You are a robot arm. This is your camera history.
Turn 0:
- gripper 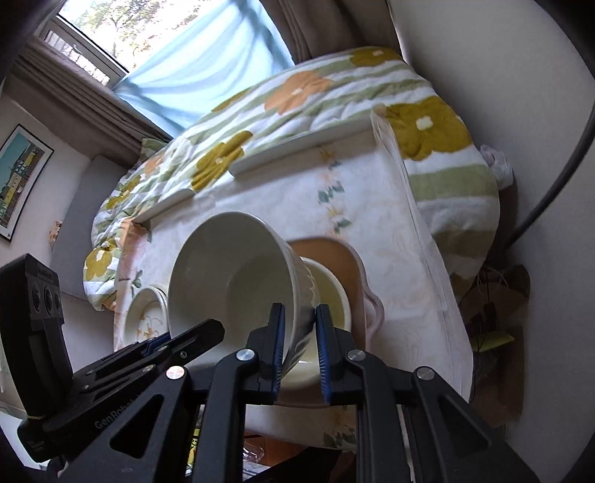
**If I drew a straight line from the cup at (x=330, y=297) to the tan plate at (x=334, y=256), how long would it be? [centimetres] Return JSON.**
{"result_cm": 3.4}

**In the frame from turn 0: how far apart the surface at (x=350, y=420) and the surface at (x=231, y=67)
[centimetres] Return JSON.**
{"result_cm": 158.0}

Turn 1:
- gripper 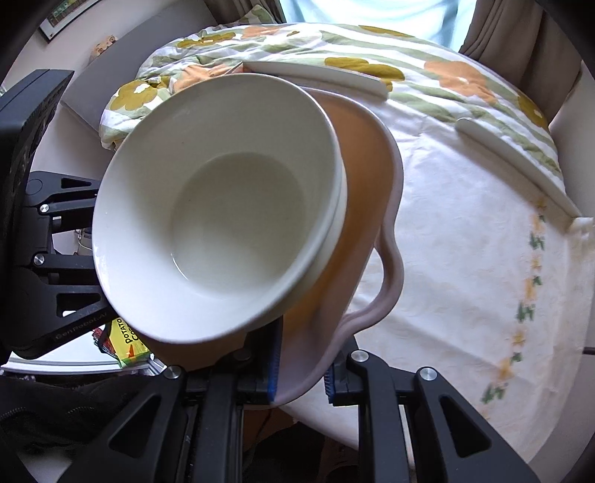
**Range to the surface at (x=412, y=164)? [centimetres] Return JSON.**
{"result_cm": 21.4}

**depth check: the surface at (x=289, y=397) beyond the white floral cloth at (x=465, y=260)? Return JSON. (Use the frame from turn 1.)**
{"result": false}

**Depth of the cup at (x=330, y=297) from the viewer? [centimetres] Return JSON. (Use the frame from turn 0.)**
{"result_cm": 16.6}

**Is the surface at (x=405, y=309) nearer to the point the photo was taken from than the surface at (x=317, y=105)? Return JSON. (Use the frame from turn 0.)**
{"result": true}

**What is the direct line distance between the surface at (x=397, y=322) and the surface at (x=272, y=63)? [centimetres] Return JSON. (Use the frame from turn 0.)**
{"result_cm": 145.8}

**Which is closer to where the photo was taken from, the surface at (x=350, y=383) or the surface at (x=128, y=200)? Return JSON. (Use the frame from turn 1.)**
{"result": "surface at (x=350, y=383)"}

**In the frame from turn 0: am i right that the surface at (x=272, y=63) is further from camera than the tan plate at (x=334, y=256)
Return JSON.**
{"result": true}

